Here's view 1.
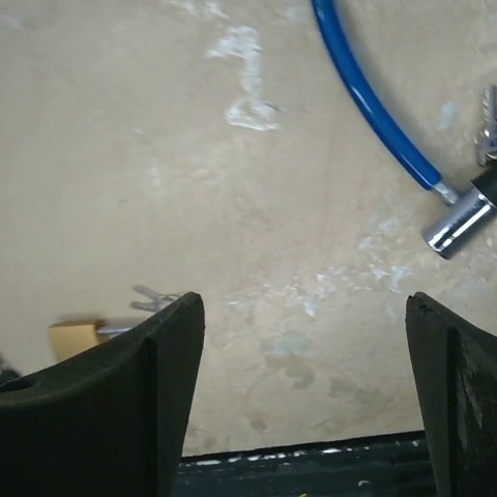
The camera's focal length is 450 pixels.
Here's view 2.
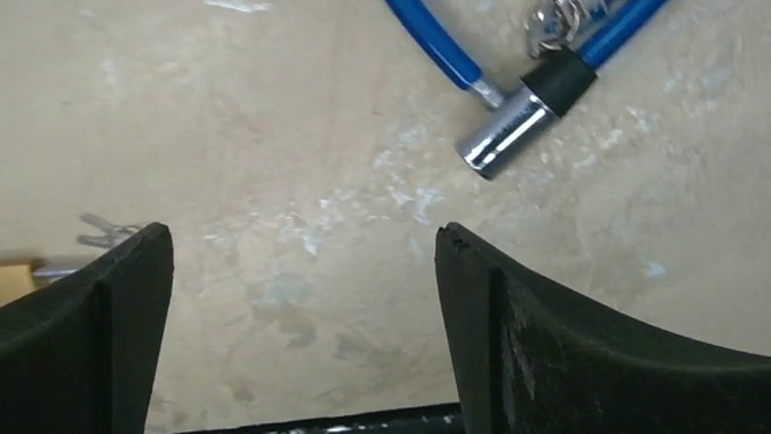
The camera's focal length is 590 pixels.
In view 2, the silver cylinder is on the right.
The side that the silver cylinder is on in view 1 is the right.
